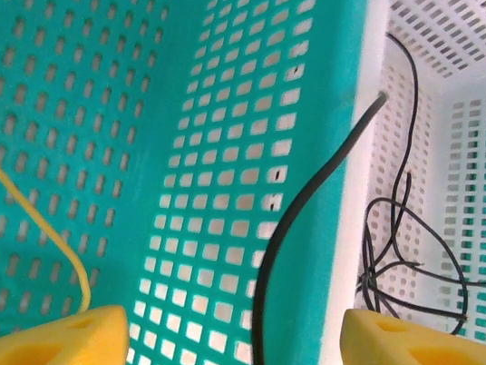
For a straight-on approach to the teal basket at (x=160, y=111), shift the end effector 0.040 metres to the left and 0.029 metres up.
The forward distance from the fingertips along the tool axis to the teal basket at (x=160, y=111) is 0.124 metres.
